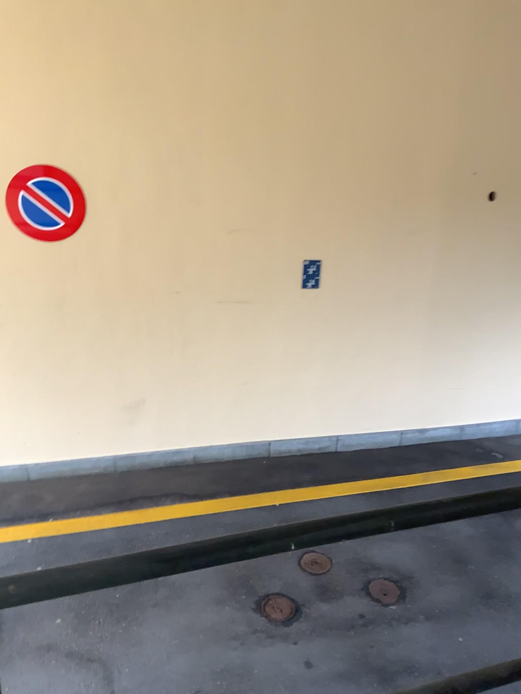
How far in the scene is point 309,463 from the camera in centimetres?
477

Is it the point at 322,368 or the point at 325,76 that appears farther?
the point at 322,368

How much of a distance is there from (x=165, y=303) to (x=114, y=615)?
2085 millimetres

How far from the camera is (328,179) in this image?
13.9 ft

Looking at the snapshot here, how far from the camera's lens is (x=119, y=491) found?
14.0ft

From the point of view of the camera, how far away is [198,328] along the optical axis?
4352 millimetres

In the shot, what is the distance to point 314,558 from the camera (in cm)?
364

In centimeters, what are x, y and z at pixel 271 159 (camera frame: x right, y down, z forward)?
(8, -128, 409)

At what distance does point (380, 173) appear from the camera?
14.2ft

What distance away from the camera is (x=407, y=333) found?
4.80m

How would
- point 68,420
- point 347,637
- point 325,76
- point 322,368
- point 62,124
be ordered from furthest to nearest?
point 322,368, point 68,420, point 325,76, point 62,124, point 347,637

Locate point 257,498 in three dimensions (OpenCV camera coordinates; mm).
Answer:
(-13, 1211, 4359)

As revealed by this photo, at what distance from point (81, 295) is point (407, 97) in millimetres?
2755

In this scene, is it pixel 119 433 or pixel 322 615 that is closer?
pixel 322 615

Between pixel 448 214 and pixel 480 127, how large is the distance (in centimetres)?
68

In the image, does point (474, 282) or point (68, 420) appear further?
point (474, 282)

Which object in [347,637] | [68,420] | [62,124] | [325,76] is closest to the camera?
[347,637]

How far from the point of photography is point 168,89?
148 inches

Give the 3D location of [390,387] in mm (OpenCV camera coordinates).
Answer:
(1123, 414, 4914)

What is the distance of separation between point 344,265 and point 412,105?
1.26 m

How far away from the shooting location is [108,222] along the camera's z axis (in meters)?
3.94

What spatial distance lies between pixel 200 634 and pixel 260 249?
2.58m

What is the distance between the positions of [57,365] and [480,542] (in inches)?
126
